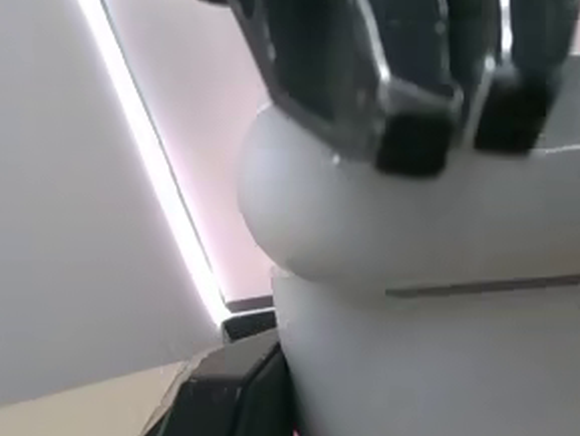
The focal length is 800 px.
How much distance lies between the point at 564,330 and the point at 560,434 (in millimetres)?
14

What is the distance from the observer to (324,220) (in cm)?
7.2

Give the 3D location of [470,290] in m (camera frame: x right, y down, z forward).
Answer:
(0.018, 0.007, 0.077)

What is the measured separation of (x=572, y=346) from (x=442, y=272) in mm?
19

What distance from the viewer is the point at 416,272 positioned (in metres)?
0.073

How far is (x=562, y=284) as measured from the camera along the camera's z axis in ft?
0.250

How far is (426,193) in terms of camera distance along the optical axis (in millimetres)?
69

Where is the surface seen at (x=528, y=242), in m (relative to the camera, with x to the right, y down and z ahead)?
(0.022, 0.002, 0.070)

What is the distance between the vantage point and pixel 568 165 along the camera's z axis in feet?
0.221

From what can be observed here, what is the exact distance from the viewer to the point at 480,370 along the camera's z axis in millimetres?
81

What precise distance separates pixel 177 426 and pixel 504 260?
3.4 cm

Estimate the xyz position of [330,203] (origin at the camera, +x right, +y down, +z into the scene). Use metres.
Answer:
(0.004, -0.001, 0.071)

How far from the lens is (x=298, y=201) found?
72 millimetres

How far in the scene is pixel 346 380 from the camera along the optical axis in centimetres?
8.5

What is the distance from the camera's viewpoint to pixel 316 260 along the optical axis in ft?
0.246
